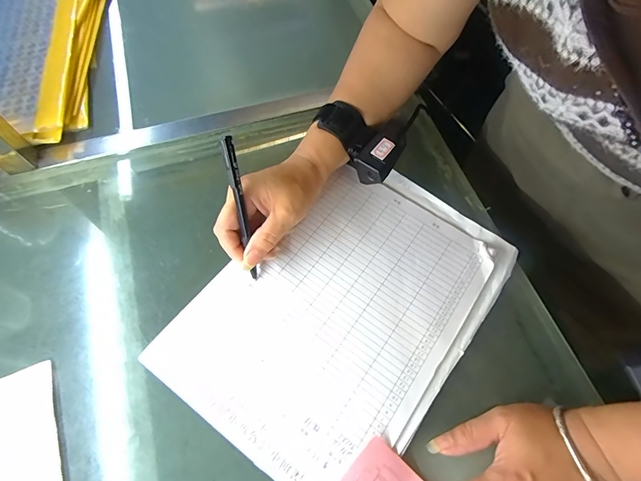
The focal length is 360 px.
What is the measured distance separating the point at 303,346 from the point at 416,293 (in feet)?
0.393

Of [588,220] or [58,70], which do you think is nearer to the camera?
[588,220]

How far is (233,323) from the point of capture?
33.2 centimetres

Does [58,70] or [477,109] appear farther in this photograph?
[477,109]

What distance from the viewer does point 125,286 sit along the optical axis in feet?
1.165

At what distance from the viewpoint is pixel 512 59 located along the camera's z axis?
0.788ft

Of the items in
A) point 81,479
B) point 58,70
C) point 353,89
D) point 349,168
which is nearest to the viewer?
point 81,479

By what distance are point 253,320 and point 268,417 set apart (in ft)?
0.274

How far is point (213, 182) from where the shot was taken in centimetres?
41.0

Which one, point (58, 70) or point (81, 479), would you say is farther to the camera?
point (58, 70)

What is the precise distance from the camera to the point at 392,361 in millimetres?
319

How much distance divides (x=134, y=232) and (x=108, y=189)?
2.80 inches

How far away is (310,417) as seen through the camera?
29.8cm

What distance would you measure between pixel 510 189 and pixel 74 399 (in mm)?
594

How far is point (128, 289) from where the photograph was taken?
0.354m

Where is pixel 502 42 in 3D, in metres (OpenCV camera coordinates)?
(0.122, -0.133, 0.239)

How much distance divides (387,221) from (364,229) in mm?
28

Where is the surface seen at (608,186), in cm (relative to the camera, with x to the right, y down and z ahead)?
(28.9, -5.4, 35.9)

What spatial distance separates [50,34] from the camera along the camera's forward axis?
503 millimetres

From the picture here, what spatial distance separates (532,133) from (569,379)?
27.0 cm

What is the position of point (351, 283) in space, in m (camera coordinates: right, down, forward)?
(0.030, 0.042, 0.351)

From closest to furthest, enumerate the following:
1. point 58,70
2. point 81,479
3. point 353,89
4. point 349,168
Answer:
1. point 81,479
2. point 353,89
3. point 349,168
4. point 58,70

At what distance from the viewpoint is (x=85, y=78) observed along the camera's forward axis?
1.561ft
